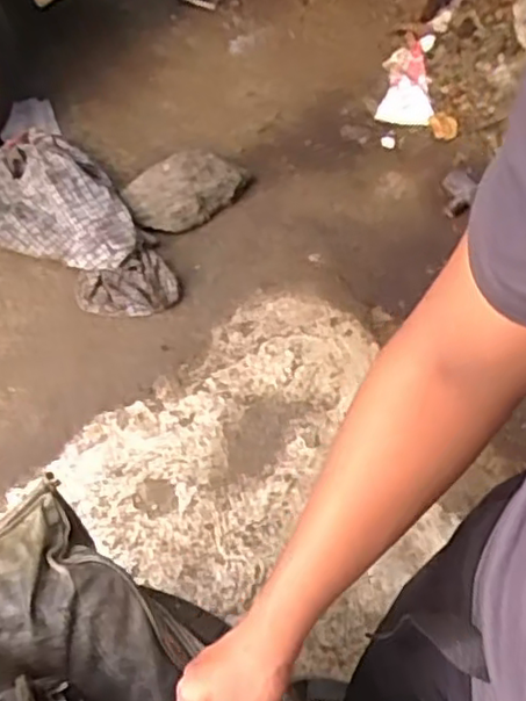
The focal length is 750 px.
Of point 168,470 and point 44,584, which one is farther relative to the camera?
point 168,470

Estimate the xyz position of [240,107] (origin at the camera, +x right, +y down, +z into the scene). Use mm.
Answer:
(-48, -511, 1737)

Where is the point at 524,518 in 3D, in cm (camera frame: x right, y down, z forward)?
(13.9, 9.0, 39.2)

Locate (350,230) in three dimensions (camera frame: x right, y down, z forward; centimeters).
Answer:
(17.6, -23.3, 158.6)

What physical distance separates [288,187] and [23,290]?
1.872 feet

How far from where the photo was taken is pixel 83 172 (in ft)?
4.928

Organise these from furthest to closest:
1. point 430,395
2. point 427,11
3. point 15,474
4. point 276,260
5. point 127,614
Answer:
1. point 427,11
2. point 276,260
3. point 15,474
4. point 127,614
5. point 430,395

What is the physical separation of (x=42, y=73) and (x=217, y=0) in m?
0.458

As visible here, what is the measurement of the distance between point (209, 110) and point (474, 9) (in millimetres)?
643

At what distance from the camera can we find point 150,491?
4.394 feet

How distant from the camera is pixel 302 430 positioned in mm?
1390

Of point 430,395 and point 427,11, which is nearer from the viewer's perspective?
point 430,395

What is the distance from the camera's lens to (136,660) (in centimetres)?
69.3

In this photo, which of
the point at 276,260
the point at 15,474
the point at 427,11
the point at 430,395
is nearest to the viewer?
the point at 430,395

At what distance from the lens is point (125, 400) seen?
4.620 ft

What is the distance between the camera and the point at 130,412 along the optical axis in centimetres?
139.6

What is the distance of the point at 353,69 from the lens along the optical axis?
1.788 metres

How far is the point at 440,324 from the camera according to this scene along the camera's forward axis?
0.408 meters

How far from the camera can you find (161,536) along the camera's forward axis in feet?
4.267

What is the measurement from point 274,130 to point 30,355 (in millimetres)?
699

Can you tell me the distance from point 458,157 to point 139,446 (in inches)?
34.50

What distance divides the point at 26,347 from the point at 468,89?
3.505 feet

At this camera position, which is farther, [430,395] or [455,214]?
[455,214]
